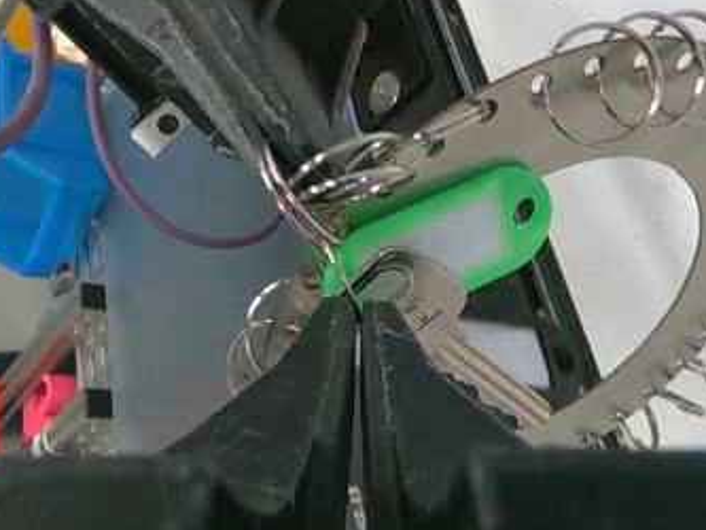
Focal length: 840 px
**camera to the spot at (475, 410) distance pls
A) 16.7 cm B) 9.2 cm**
B

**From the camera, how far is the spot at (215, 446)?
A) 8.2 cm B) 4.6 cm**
A

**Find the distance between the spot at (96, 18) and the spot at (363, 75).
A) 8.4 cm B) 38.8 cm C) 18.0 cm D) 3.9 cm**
B

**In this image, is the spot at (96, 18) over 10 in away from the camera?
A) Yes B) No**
B

